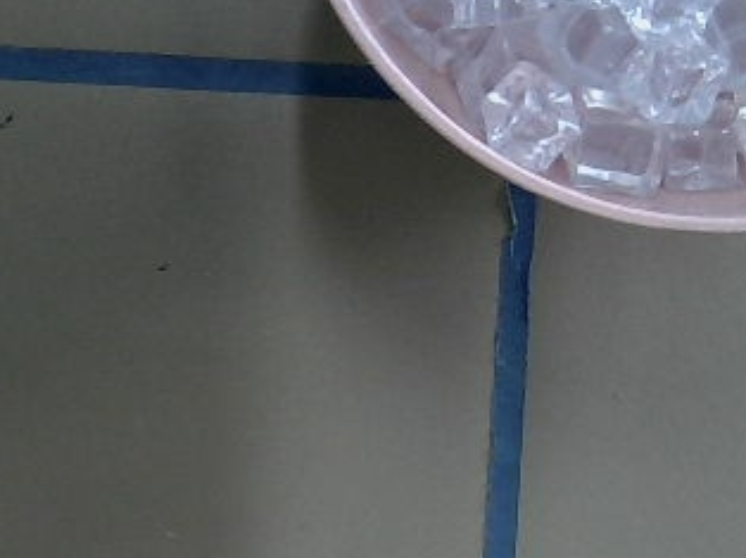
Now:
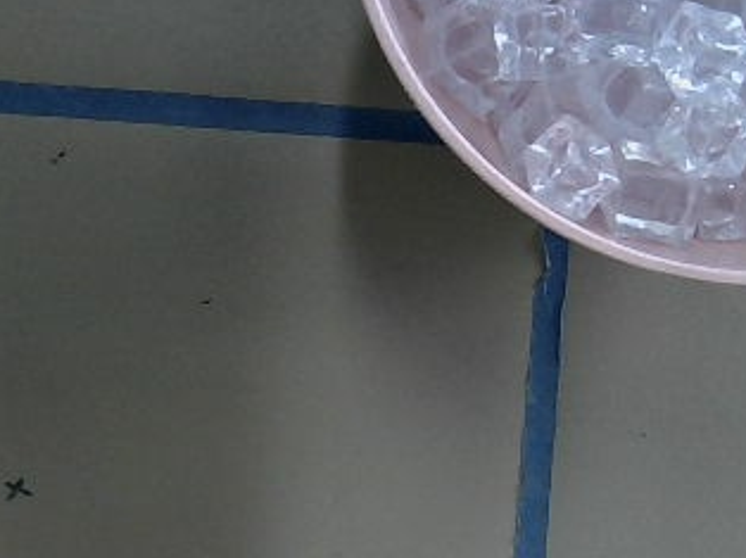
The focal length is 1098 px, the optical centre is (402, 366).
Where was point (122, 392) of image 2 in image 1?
[78, 363]
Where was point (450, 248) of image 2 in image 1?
[413, 207]
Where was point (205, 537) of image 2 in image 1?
[168, 510]
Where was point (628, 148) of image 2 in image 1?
[590, 96]
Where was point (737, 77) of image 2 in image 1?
[701, 17]
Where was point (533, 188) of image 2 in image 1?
[491, 139]
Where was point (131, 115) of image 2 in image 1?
[80, 75]
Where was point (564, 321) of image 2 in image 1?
[532, 280]
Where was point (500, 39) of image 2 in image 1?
out of view
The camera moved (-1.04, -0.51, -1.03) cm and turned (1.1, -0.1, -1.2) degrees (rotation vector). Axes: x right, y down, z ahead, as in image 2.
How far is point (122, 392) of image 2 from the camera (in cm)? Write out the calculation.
In image 1: (78, 363)
Lens distortion: small
Corrected for the turn = (78, 363) rotated by (-1.1, 0.1, 1.2) degrees = (80, 377)
Shift in x = 80 - 122 = -42 px
Pixels from centre = 80 - 402 = -322 px
Depth = (focal length × move right - pixels from centre × move ahead) / shift = (1098 × (-1.04) - (-322) × (-1.03)) / (-42) = (-1141.92 - 331.66) / (-42) = -1473.58 / (-42) = 35.1 cm
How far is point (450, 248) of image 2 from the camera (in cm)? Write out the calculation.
In image 1: (413, 207)
Lens distortion: small
Corrected for the turn = (413, 207) rotated by (-1.1, 0.1, 1.2) degrees = (418, 229)
Shift in x = 418 - 450 = -32 px
Pixels from centre = 418 - 402 = 16 px
Depth = (focal length × move right - pixels from centre × move ahead) / shift = (1098 × (-1.04) - 16 × (-1.03)) / (-32) = (-1141.92 - (-16.48)) / (-32) = -1125.44 / (-32) = 35.2 cm
